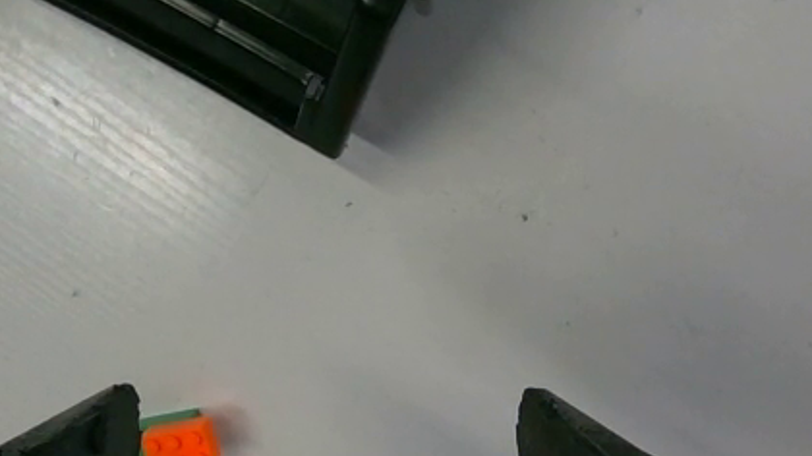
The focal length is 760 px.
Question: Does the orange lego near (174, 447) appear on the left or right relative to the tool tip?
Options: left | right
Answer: left

